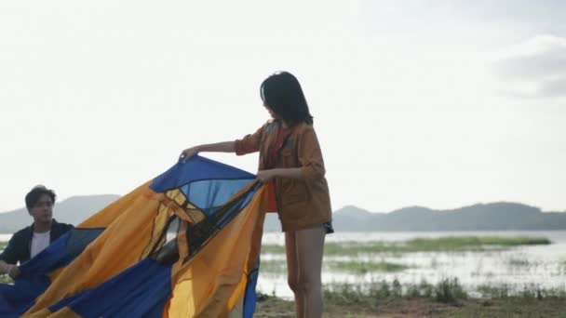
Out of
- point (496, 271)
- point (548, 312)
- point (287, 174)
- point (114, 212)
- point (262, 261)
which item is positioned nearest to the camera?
point (287, 174)

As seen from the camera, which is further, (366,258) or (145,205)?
(366,258)

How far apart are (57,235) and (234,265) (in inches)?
76.9

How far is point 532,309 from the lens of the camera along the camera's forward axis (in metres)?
8.34

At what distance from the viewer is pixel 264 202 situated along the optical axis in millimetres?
4676

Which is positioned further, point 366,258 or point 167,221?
point 366,258

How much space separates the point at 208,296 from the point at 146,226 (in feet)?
2.57

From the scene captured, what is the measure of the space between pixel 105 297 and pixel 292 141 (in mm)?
1646

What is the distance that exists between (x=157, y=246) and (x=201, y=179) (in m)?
0.56

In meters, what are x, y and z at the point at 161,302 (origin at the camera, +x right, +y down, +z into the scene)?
(-0.80, 0.95, 4.48)

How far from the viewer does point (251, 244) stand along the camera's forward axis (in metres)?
4.60

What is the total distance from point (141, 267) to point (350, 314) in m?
3.98

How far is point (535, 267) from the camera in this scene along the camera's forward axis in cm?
1888

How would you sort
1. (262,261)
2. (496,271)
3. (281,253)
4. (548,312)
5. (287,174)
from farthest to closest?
(281,253), (262,261), (496,271), (548,312), (287,174)

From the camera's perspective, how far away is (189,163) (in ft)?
16.3

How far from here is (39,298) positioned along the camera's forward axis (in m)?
4.81

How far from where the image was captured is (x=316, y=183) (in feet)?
14.5

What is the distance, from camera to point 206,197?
15.7 ft

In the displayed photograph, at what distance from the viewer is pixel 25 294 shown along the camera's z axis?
5043 millimetres

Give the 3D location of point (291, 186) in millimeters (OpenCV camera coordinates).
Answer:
(58, 179, 4449)

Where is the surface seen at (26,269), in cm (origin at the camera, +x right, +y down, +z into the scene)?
(-193, 83, 512)

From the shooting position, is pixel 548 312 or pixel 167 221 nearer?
pixel 167 221

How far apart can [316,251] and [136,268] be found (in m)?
1.25
